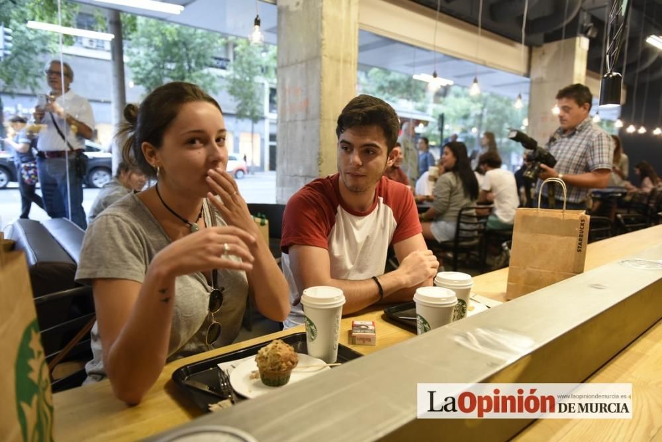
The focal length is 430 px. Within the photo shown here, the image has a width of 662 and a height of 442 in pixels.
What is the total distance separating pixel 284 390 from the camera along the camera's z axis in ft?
1.85

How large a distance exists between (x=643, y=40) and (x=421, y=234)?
10.5 meters

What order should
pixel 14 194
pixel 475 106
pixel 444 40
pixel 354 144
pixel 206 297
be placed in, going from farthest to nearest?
1. pixel 475 106
2. pixel 444 40
3. pixel 14 194
4. pixel 354 144
5. pixel 206 297

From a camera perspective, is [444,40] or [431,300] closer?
[431,300]

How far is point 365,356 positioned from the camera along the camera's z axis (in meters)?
0.66

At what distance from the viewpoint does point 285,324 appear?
1.76 meters

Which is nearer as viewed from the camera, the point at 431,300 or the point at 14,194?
the point at 431,300

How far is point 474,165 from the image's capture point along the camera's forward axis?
843 centimetres

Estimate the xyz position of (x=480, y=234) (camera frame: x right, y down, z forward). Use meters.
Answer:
(1.57, 0.14, 4.45)

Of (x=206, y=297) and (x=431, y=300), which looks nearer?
(x=431, y=300)

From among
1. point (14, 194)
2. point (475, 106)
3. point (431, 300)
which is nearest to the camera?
point (431, 300)

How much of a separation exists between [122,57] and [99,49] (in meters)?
0.26

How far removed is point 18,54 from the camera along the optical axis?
12.9ft

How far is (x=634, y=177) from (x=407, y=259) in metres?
15.1

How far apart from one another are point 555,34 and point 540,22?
1287mm

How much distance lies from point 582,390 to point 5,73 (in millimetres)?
4898

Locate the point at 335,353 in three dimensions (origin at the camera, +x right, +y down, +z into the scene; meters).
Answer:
(0.01, 0.31, 1.00)

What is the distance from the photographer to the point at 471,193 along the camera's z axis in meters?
4.37

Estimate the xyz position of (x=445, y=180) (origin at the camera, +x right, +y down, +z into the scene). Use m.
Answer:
(1.17, -0.41, 4.36)

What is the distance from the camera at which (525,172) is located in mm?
2953

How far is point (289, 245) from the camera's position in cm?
160

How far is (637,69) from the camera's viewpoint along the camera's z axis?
34.1 ft

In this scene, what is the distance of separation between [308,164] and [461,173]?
1654mm
